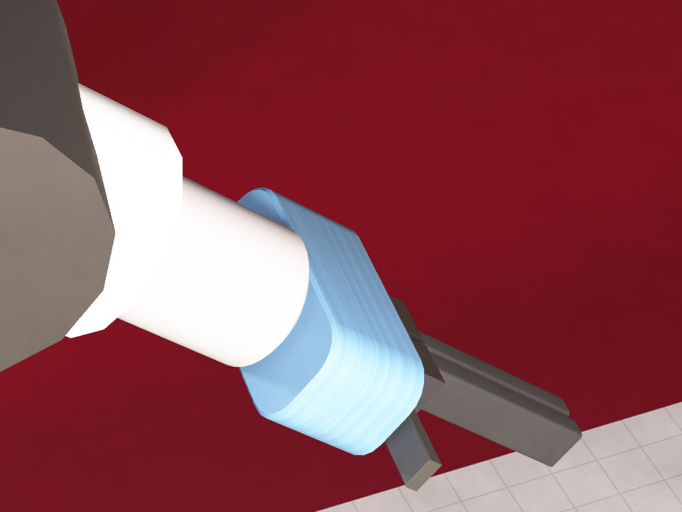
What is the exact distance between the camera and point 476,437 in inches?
102.20

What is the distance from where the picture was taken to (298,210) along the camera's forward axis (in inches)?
33.28

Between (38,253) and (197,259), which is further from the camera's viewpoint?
(197,259)

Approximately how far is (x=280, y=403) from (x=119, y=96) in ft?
7.473

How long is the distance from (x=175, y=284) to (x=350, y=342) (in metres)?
0.063

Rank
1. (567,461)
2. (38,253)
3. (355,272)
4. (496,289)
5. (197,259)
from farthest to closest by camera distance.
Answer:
1. (496,289)
2. (567,461)
3. (355,272)
4. (197,259)
5. (38,253)

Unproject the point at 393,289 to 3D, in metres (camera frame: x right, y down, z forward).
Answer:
(0.061, 0.039, 2.775)

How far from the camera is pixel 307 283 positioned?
80.3cm

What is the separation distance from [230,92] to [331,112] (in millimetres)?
133

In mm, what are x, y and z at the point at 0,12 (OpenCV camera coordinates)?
(-101, -72, 720)

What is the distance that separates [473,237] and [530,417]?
1962 mm

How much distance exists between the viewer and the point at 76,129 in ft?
2.311

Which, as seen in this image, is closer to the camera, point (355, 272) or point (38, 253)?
point (38, 253)

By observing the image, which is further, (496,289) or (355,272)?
(496,289)

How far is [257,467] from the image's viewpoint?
2558 mm

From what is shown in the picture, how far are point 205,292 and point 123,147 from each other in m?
0.061

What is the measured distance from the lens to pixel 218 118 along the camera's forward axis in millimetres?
3014

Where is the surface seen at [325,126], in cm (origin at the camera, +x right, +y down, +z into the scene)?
(-2.0, -16.1, 300.5)

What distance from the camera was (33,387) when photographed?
2646 millimetres

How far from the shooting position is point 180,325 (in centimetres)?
78.6

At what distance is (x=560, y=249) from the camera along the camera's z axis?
9.295 feet

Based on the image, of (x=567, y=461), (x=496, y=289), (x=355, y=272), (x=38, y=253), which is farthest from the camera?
(x=496, y=289)

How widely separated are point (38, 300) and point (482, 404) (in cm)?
21.7
